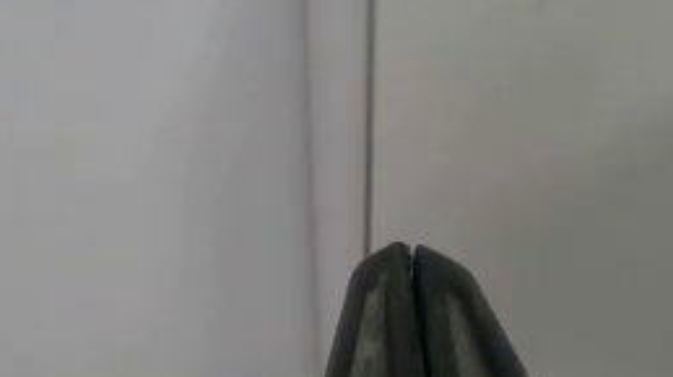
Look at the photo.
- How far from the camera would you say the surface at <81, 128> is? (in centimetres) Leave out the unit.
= 78.1
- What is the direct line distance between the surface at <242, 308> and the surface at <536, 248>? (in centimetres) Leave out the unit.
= 43.6
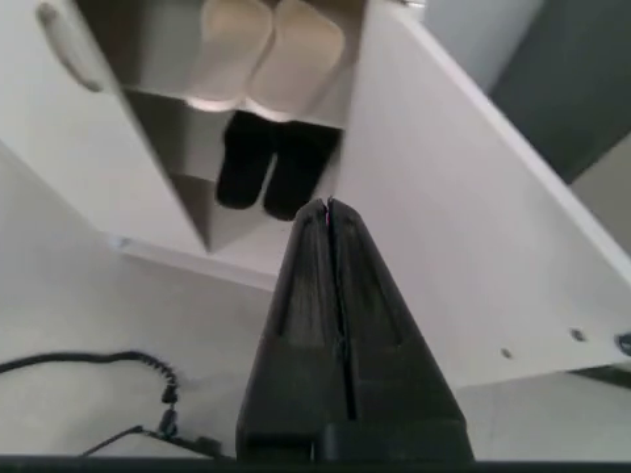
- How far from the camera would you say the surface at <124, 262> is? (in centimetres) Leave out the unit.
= 106.2
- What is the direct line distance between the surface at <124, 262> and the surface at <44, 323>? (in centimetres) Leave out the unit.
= 22.9
